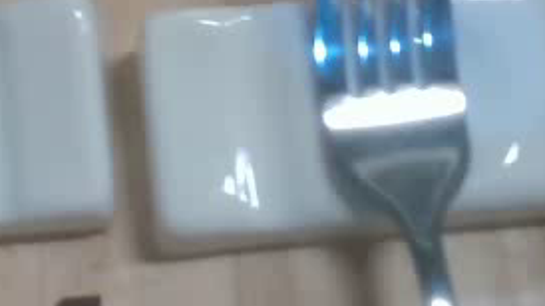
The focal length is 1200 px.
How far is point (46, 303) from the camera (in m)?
0.23
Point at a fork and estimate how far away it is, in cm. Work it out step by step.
Location: (390, 94)
Opposite edges: (337, 182), (467, 166)
Span in pixels = √((467 - 337)² + (182 - 166)²) = 131 px
Real span ≈ 2.3 cm
Distance from the camera = focal length × real span / span in pixels = 1200 × 2.3 / 131 = 21.1 cm
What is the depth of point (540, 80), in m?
0.22
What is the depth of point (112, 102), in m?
0.24
